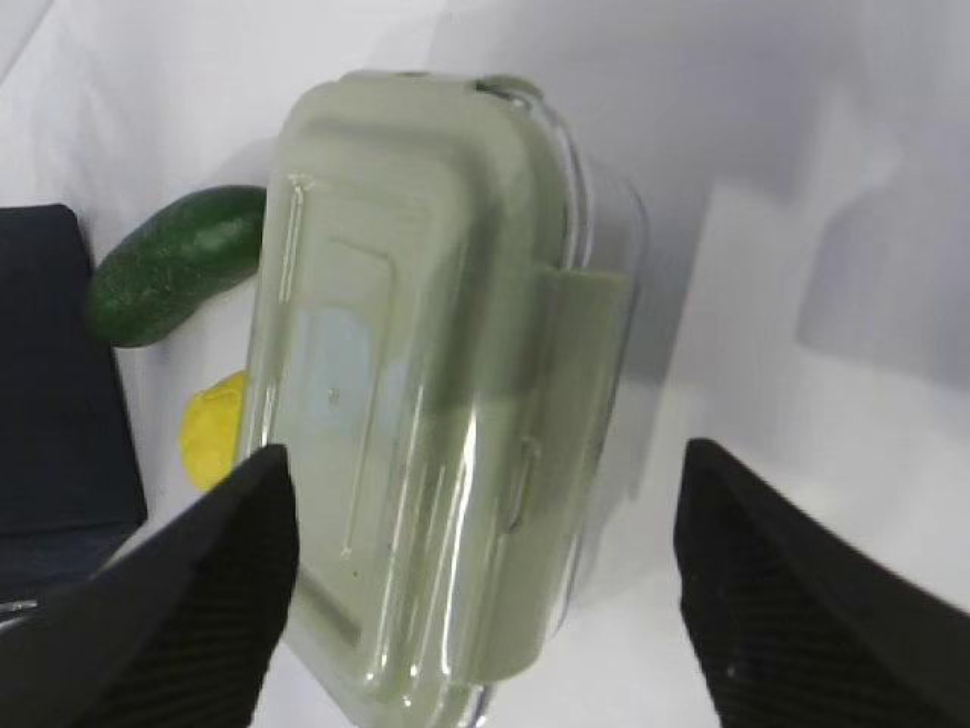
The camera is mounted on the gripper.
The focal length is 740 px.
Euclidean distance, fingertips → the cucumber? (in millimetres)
205 millimeters
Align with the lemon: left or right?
Left
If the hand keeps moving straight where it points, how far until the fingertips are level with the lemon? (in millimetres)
120 millimeters
